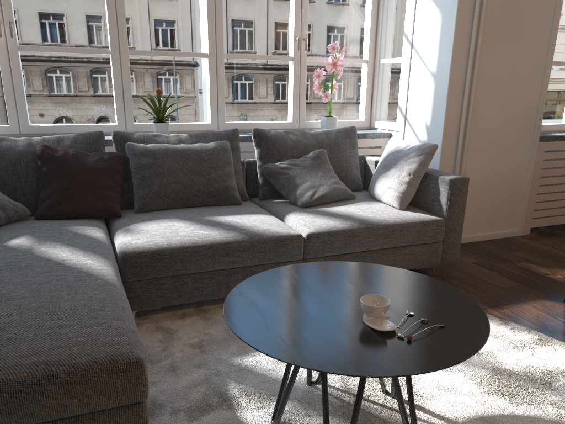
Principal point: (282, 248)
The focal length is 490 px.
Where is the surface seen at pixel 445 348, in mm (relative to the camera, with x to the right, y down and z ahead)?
(449, 275, 1344)

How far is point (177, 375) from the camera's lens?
202 cm

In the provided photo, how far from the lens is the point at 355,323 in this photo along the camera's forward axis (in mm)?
1484

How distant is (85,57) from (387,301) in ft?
192

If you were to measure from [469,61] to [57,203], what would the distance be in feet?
9.24

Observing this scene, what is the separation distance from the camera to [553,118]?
42606 mm

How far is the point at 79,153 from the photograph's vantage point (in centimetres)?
282

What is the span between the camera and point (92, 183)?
2764 millimetres

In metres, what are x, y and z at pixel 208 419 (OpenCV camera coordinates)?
(-0.27, 0.61, 1.75)

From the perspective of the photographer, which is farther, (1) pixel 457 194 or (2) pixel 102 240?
(1) pixel 457 194

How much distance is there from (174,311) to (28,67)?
58.7 metres

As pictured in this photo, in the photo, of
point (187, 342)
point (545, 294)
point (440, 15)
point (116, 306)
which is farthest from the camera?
point (440, 15)

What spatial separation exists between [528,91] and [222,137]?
2334mm

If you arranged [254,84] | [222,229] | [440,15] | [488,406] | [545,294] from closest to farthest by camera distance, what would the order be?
[488,406], [222,229], [545,294], [440,15], [254,84]

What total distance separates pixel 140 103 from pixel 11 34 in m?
54.5

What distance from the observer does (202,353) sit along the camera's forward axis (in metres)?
2.19

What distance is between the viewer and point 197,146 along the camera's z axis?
3.06m

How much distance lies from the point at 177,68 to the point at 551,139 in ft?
178

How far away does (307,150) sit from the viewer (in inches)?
134

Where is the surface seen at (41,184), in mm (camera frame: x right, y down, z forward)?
(-1351, -361, 2731)

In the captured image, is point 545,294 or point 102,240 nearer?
point 102,240

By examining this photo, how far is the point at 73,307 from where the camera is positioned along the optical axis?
1.64 m
